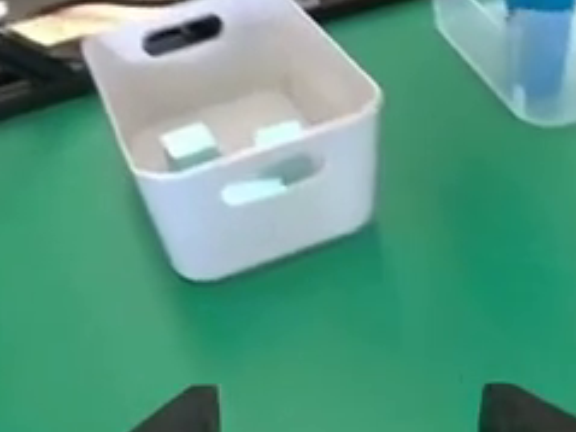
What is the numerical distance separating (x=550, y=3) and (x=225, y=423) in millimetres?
365

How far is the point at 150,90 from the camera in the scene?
0.55m

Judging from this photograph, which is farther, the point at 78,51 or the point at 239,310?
the point at 78,51

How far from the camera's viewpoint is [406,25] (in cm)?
62.9

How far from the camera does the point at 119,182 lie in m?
0.52

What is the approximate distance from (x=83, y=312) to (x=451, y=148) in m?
0.25

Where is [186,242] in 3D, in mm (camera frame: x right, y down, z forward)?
(-55, 15, 420)

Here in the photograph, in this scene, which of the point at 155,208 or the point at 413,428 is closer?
the point at 413,428

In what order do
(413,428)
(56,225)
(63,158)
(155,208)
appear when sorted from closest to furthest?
(413,428), (155,208), (56,225), (63,158)

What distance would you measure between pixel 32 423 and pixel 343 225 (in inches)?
7.78

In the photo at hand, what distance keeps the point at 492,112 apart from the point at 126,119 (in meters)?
0.24

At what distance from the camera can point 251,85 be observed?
0.58 m

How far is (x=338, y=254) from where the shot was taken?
0.44 m

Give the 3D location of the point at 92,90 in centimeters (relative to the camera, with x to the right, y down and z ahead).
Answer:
(-15.3, -9.7, 61.7)

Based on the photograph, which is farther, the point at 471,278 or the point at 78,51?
the point at 78,51

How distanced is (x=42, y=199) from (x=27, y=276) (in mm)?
76

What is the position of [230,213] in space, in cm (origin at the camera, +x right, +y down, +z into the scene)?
(-3.1, -0.1, 41.2)

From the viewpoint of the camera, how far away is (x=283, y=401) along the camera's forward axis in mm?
366

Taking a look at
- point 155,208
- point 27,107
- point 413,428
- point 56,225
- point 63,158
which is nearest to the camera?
point 413,428

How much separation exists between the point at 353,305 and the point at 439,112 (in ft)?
0.60

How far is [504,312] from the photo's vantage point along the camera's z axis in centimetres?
39.1

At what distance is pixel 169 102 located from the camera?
56.2cm

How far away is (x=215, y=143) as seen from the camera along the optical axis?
53.8 cm
